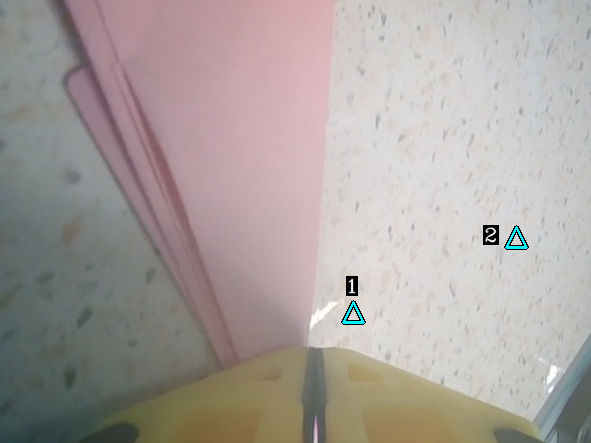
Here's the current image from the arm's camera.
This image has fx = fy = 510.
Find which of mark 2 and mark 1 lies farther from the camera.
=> Comparing mark 2 with mark 1, the object at greater depth is mark 2.
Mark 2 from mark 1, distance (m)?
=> The distance separating mark 2 and mark 1 is roughly 0.076 meters.
